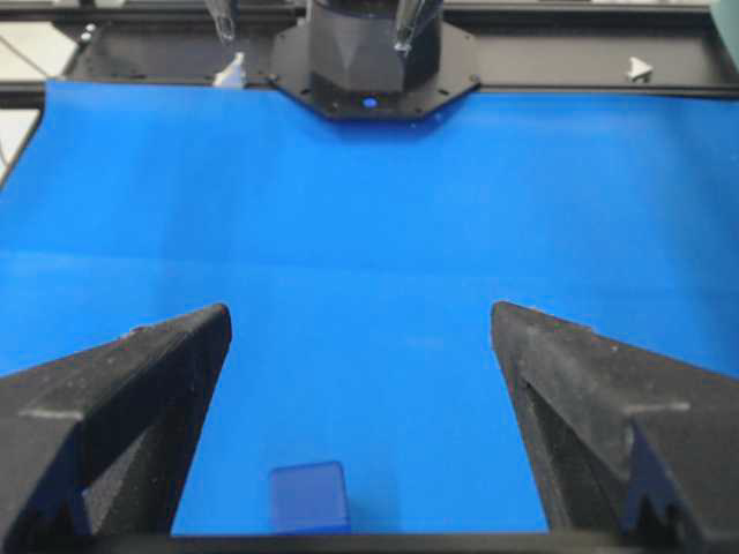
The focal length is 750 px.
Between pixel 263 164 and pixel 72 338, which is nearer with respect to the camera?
pixel 72 338

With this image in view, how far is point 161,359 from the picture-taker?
11.9 cm

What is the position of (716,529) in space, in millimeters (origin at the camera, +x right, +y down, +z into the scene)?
(37, 25, 78)

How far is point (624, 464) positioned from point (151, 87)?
26.35 inches

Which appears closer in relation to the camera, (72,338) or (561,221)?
(72,338)

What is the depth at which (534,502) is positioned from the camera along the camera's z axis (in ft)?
1.42

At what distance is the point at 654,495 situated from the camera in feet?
0.28

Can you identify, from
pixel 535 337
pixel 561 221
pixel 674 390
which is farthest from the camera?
pixel 561 221

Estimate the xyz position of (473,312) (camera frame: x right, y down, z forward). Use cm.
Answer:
(7.6, 1.8, 52.4)

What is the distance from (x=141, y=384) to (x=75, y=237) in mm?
491

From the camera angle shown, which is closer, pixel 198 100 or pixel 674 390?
pixel 674 390

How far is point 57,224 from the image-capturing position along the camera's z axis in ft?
1.87

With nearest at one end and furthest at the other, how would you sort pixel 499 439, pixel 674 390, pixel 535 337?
1. pixel 674 390
2. pixel 535 337
3. pixel 499 439

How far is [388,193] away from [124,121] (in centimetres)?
24.7

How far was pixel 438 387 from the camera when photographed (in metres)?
0.48

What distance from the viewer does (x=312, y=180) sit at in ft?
2.01

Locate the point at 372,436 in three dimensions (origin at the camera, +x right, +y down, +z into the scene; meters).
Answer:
(0.004, 0.092, 0.458)

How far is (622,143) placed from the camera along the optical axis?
63.8 centimetres

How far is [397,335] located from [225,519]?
0.17 m

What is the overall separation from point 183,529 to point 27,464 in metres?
0.36

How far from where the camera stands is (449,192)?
1.978 feet

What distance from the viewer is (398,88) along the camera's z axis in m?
0.66

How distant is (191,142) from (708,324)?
1.416 ft
